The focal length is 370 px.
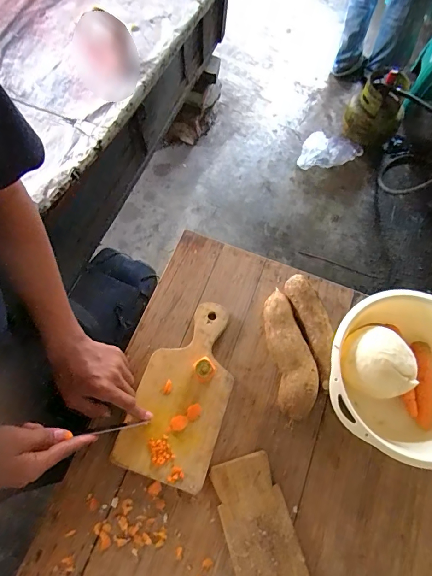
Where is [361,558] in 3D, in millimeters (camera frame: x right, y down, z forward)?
(208, 387, 524)

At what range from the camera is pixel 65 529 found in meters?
0.520

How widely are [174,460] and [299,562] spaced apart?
0.224 metres

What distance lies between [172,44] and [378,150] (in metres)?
1.178

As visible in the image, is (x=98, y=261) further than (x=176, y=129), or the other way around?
(x=176, y=129)

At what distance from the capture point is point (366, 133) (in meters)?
1.692

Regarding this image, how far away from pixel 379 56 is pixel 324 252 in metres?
1.218

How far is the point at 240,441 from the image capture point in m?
0.571

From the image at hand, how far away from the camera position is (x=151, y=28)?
93.2 centimetres

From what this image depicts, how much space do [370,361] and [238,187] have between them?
1284 mm

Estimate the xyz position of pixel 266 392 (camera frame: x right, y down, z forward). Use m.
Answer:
(0.084, 0.174, 0.607)

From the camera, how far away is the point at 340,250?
157.0cm

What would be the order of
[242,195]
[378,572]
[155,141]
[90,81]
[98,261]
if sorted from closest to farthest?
[378,572] < [90,81] < [98,261] < [155,141] < [242,195]

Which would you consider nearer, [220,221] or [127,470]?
[127,470]

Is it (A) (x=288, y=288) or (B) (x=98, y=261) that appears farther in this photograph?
(B) (x=98, y=261)

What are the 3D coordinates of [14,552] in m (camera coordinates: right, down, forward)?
(-0.620, 0.812, 1.127)

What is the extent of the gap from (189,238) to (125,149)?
64.5 cm

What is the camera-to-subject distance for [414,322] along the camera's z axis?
59.2 cm

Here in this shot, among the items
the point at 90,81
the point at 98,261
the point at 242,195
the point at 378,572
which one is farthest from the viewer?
the point at 242,195

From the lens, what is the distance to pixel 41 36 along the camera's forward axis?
901 mm

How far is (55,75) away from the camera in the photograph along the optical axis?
2.843 ft

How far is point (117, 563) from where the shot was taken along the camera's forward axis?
0.511m

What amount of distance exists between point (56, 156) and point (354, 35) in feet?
5.749
